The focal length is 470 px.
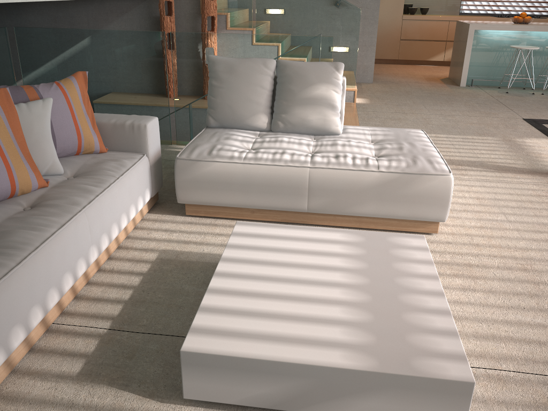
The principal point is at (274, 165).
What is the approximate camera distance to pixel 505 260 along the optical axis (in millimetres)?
2501

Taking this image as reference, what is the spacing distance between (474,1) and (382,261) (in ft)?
28.7

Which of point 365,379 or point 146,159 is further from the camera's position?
point 146,159

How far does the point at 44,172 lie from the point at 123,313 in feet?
2.88

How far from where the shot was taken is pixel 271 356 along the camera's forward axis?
1.48 metres

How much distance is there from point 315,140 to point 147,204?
3.84ft

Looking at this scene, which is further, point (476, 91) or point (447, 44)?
point (447, 44)

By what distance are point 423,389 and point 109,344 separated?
3.87 feet

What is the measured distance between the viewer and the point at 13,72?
13.5 ft

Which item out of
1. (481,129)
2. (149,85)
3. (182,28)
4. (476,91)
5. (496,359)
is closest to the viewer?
(496,359)

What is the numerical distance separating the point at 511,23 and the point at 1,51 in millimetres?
6680

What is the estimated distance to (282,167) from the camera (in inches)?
105

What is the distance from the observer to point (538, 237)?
9.00 feet

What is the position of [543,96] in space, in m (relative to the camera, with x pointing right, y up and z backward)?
(3.69, 0.95, -6.48)

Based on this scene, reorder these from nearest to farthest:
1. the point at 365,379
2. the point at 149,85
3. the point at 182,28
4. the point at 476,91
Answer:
the point at 365,379 → the point at 149,85 → the point at 182,28 → the point at 476,91

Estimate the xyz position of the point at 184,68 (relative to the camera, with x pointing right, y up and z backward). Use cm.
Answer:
(-75, 81, -397)

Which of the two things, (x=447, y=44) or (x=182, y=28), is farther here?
(x=447, y=44)

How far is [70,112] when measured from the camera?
8.58 ft

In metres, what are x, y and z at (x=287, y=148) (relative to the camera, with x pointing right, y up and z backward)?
(0.08, 0.11, -2.93)

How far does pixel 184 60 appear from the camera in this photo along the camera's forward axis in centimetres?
394

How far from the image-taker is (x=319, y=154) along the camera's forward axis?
2820 millimetres

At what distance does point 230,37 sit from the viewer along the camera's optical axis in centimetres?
383

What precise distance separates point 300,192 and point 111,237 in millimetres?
1042
